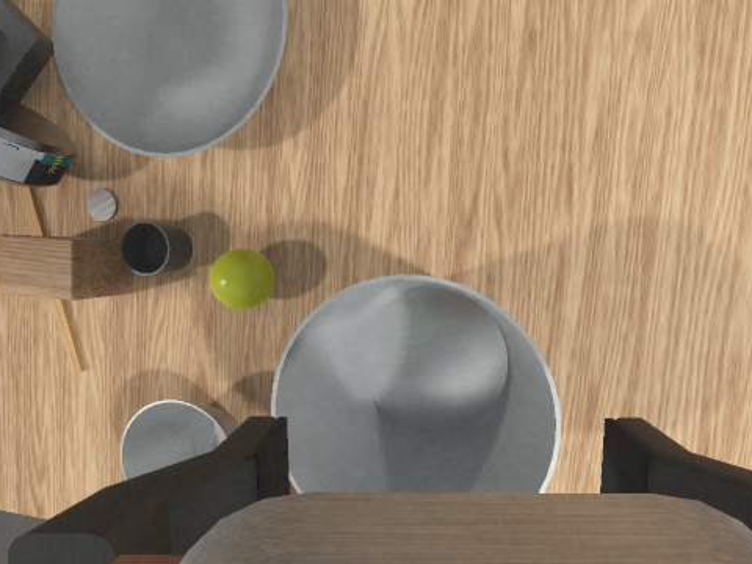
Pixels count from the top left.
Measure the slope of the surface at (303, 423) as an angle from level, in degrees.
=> 83°
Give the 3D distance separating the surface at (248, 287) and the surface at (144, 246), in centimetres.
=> 10.8 centimetres
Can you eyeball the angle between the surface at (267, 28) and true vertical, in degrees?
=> 55°
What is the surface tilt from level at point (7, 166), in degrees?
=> 66°
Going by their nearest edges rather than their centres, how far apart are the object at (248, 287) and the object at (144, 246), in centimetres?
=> 3.3 centimetres
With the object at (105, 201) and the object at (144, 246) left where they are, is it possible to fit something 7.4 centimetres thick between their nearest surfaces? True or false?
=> false
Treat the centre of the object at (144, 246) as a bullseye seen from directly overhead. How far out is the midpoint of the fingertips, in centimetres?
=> 23.2 centimetres
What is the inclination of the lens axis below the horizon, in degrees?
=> 76°
